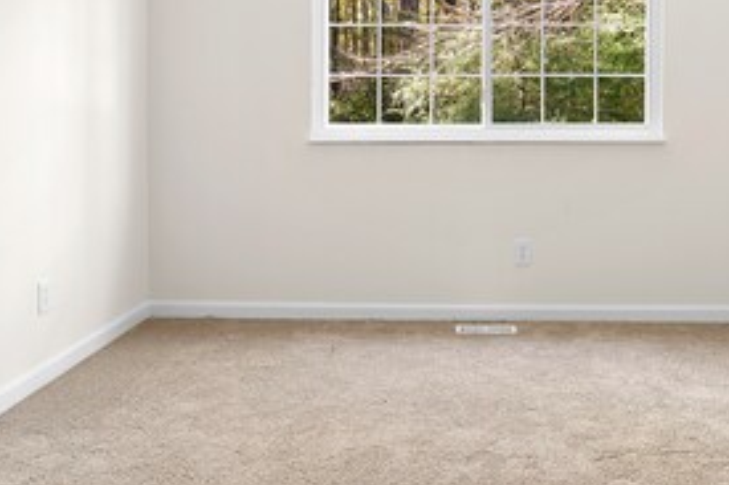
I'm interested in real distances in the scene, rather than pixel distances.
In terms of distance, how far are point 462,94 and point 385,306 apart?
1.19 metres

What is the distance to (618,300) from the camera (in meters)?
5.11

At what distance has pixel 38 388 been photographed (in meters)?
4.10

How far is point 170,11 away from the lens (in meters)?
5.21

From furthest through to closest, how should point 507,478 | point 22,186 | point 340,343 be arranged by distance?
point 340,343, point 22,186, point 507,478

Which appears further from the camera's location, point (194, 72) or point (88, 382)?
point (194, 72)

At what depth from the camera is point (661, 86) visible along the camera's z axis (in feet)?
16.3

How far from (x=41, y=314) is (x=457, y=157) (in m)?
2.16

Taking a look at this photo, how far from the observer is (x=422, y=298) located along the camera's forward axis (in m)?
5.23

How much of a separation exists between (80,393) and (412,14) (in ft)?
8.29

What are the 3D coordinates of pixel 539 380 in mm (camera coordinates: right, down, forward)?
(716, 552, 4073)

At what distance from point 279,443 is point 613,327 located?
2.23m

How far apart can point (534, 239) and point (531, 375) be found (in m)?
1.13

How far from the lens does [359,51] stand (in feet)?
17.3

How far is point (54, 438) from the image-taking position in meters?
3.51

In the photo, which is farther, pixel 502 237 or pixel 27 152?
pixel 502 237

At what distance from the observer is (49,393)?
13.3ft

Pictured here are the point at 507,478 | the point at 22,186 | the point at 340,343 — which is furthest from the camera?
the point at 340,343

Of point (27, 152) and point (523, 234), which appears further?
point (523, 234)

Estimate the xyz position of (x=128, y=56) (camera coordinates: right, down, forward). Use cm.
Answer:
(-118, -94, 500)

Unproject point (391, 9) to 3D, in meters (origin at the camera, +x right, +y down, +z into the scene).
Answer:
(0.14, -1.25, 5.21)

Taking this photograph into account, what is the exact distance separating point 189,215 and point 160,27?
3.30 feet

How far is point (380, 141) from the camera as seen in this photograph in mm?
5167
